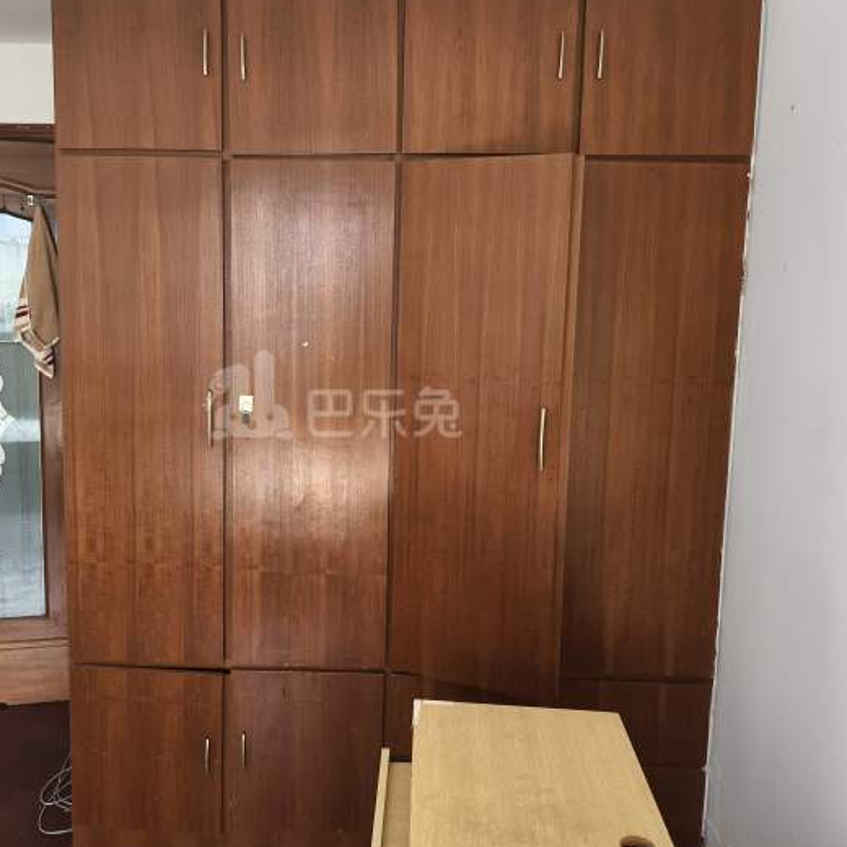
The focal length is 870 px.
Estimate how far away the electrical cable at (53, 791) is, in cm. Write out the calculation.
Opposite edges: (65, 757), (65, 836)
Physical span ≈ 23.7 cm
Span in pixels = 836 - 757 = 79 px
Depth = focal length * physical span / span in pixels = 870 * 23.7 / 79 = 261.0 cm
